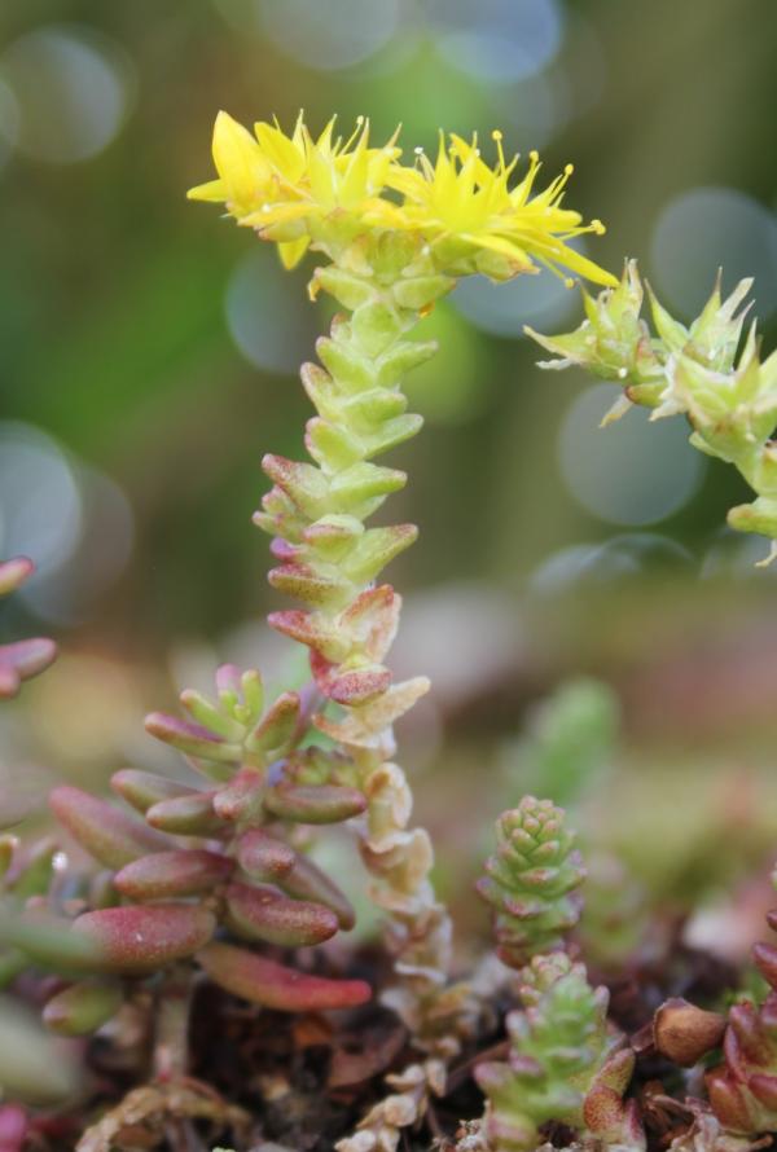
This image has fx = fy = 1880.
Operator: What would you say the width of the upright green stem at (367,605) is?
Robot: 8 mm
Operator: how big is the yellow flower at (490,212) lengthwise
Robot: 15 mm
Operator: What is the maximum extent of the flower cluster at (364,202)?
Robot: 23 mm
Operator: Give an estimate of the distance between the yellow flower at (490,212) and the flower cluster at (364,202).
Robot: 7 mm
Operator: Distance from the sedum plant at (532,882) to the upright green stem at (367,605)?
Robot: 19 mm
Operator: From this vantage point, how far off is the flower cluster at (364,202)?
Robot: 109 mm
